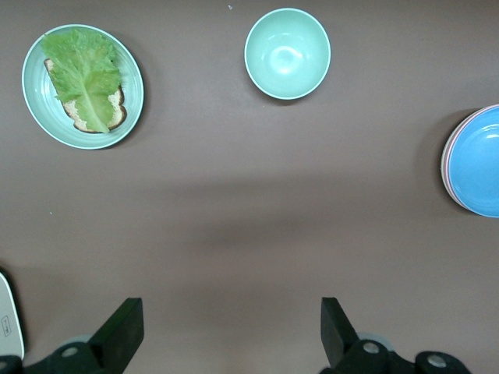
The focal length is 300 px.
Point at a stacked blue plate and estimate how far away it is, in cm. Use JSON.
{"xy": [475, 159], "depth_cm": 54.9}
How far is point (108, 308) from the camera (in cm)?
61.3
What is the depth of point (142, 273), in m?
0.597
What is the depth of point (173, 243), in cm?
58.5
